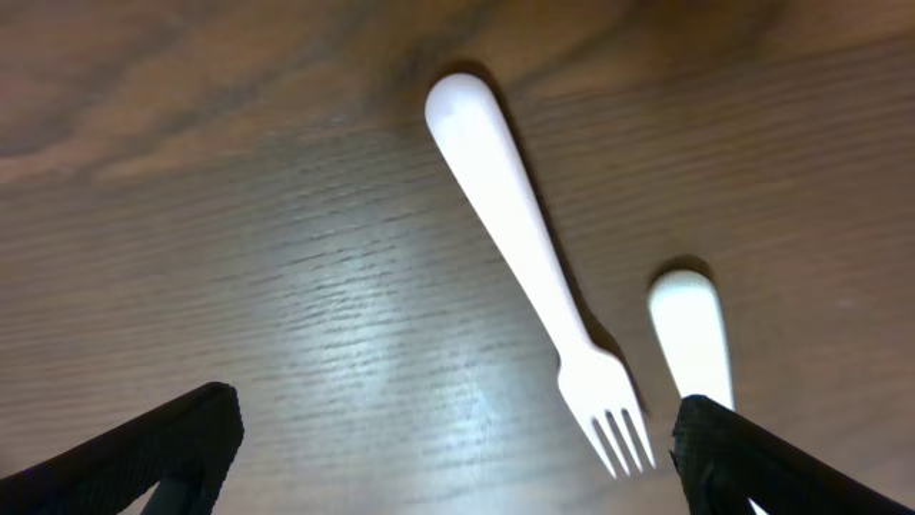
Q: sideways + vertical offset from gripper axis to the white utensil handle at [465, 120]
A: right: 3 millimetres, up: 49 millimetres
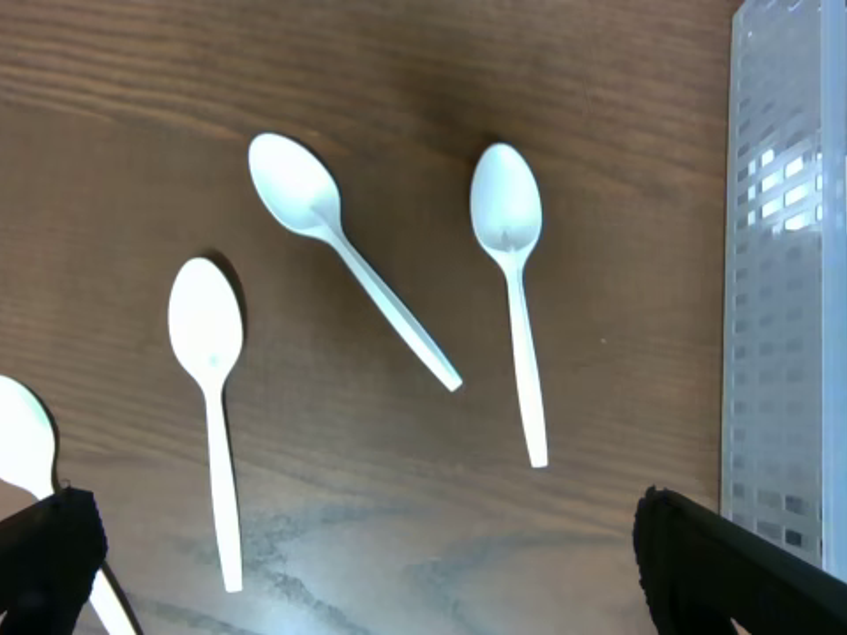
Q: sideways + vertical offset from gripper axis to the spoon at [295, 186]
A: left: 35 millimetres, up: 1 millimetre
